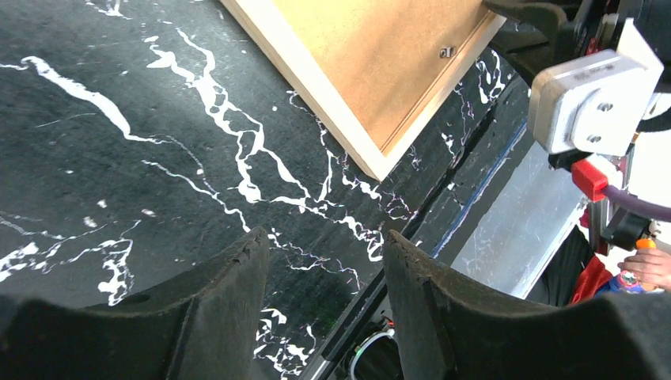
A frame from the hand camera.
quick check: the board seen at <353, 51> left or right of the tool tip right
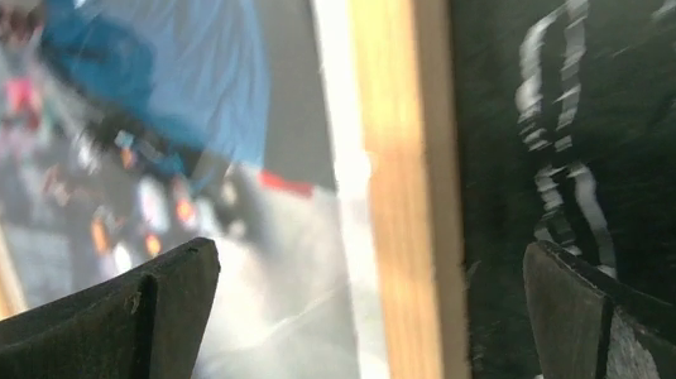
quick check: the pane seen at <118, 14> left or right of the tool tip left
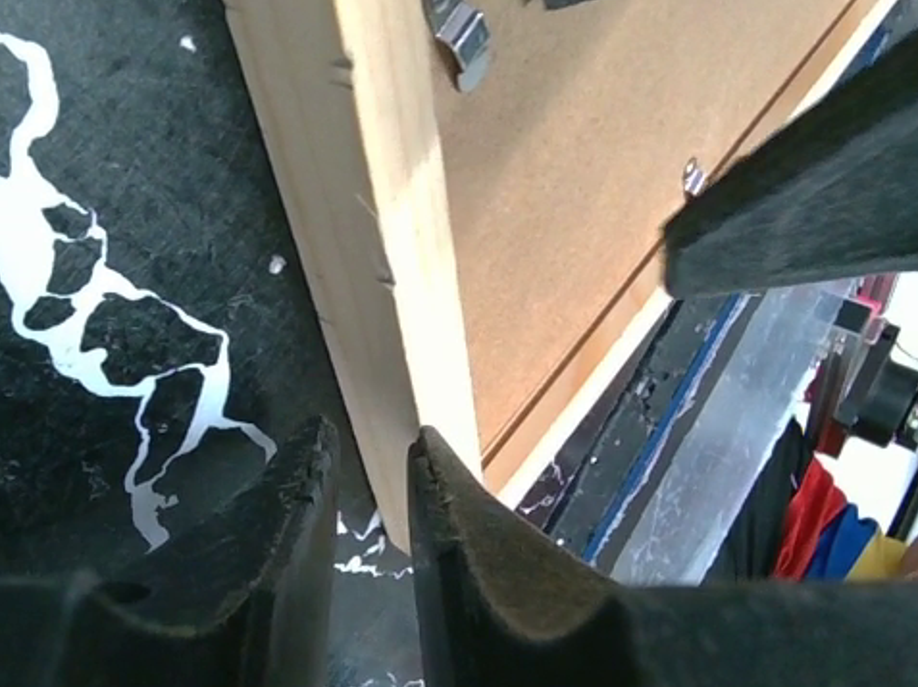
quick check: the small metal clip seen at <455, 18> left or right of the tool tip right
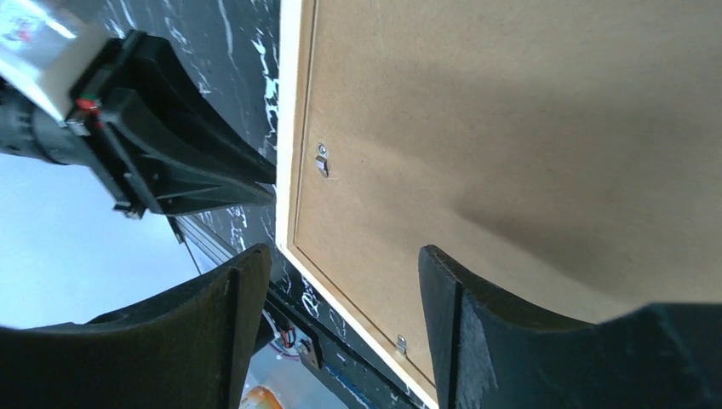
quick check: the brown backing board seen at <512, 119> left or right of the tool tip right
